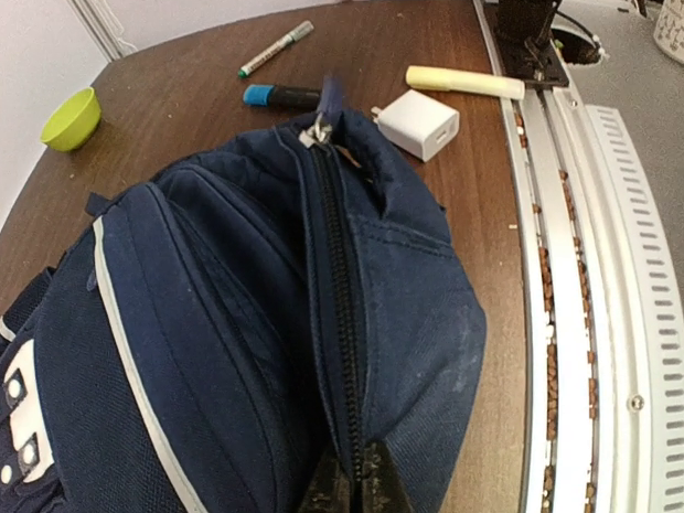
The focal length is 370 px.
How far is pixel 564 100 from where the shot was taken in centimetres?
30.1

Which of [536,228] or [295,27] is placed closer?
[536,228]

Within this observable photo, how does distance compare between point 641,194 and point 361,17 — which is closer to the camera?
point 641,194

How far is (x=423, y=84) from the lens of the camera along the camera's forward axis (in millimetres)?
336

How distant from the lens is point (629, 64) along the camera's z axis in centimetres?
31.5

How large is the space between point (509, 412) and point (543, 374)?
1.29 inches

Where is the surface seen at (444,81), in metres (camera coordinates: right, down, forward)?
(0.099, -0.172, 0.327)

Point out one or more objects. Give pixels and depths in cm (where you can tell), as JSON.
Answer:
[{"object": "white charger", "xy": [419, 124], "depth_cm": 28.3}, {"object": "slider", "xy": [317, 131]}, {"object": "yellow highlighter", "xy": [462, 82], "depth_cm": 32.1}, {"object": "metal rail", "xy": [574, 322], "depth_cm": 21.2}]

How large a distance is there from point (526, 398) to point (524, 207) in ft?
0.464

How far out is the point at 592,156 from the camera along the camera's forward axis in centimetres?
26.6

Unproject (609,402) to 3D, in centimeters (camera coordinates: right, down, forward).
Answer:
(17.0, 9.2, 18.1)

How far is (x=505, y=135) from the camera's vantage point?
0.301m

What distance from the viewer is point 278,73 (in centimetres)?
41.0

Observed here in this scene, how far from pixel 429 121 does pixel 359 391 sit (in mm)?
253

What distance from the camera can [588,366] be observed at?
7.78 inches

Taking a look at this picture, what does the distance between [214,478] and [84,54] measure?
0.833 m

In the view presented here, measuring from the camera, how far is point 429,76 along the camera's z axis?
331 mm

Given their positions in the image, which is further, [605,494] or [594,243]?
[594,243]
